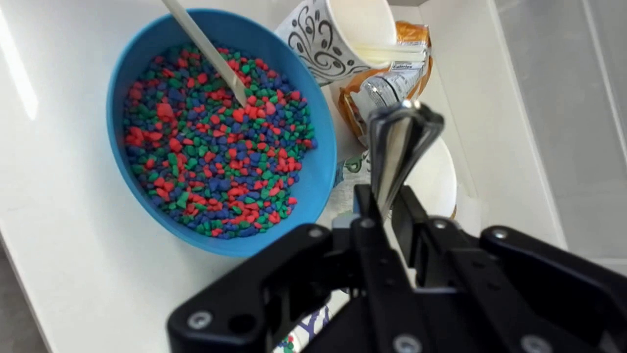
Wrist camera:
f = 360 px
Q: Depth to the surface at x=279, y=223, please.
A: Around 28.3 cm
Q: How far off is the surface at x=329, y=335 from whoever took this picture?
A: Around 8.2 cm
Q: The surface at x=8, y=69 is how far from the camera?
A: Around 22.3 cm
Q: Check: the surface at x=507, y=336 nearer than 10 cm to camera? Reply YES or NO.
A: YES
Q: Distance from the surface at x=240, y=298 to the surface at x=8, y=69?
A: Around 23.8 cm
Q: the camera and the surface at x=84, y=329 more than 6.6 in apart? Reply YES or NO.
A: YES
